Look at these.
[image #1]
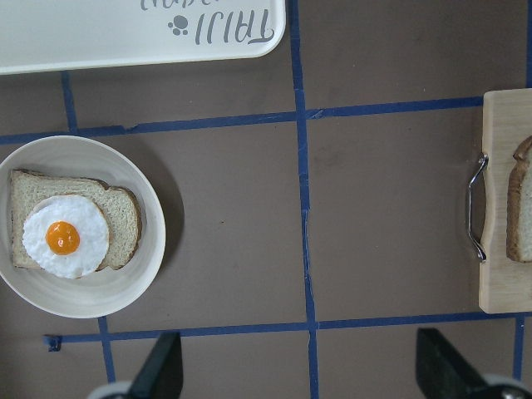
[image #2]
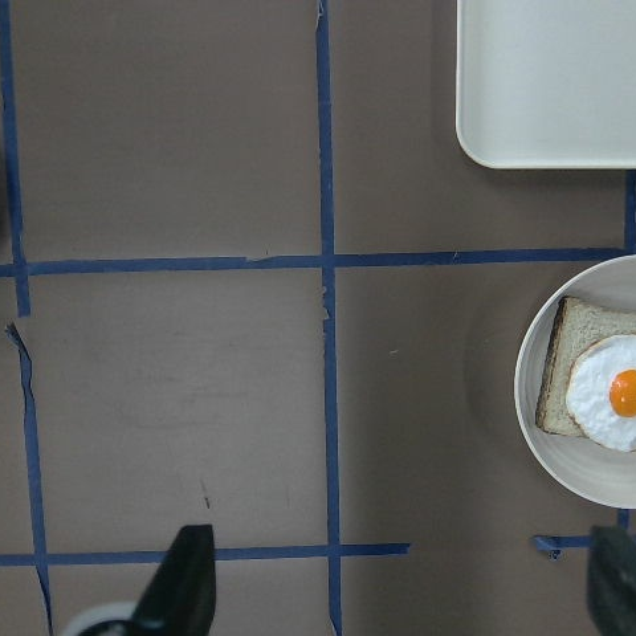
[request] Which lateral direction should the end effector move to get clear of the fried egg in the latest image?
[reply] left
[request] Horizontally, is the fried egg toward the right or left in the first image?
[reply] left
